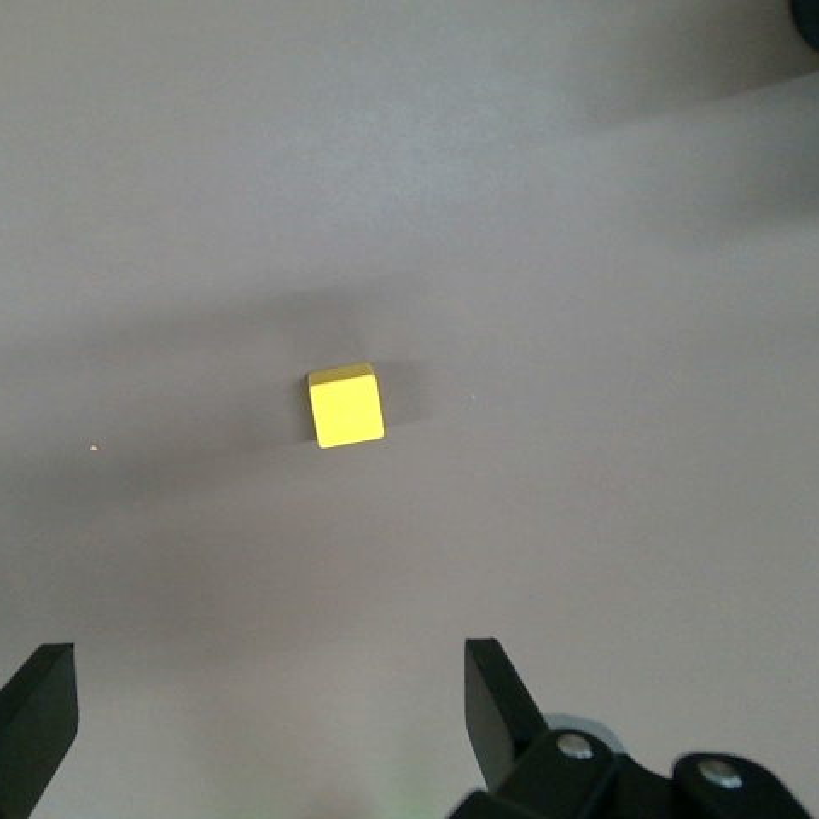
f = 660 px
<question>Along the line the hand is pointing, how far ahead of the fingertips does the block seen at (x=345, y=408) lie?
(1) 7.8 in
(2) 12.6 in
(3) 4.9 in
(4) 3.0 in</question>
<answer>(2) 12.6 in</answer>
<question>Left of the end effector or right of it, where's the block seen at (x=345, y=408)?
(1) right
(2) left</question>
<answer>(1) right</answer>
